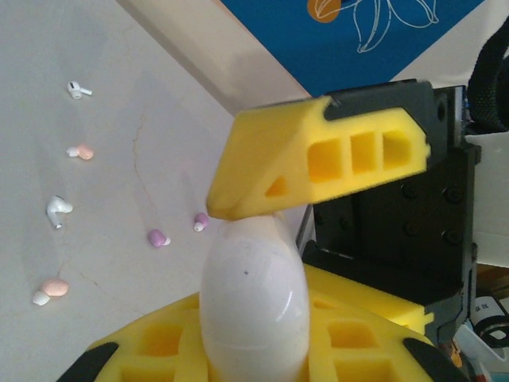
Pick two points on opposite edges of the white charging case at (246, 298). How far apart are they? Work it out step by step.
Actual size: about 2.1 cm
Opposite edges: (200, 298), (308, 298)
Size in the image = 308 - 200 = 108 px
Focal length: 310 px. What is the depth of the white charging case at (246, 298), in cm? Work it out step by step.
Depth = focal length * actual size / size in the image = 310 * 2.1 / 108 = 6.0 cm
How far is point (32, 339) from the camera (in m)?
0.25
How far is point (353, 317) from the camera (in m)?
0.07
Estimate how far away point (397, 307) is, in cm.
10.4
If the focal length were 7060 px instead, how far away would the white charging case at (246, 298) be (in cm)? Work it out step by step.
Depth = focal length * actual size / size in the image = 7060 * 2.1 / 108 = 137.3 cm
